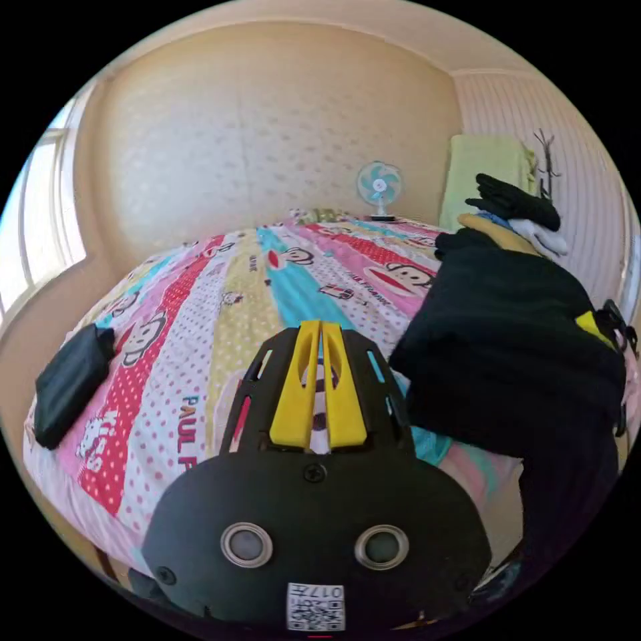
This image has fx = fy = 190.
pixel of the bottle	No bottle in view
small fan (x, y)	379,187
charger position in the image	No charger in this image
